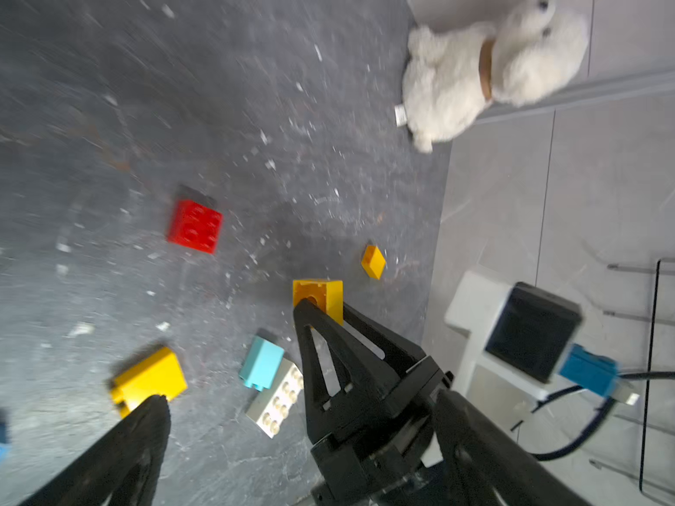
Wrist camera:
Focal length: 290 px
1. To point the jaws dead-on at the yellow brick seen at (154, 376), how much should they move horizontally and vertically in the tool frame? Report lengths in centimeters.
left: 10.6 cm, down: 8.2 cm
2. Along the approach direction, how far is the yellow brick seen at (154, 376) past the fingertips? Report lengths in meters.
0.085 m
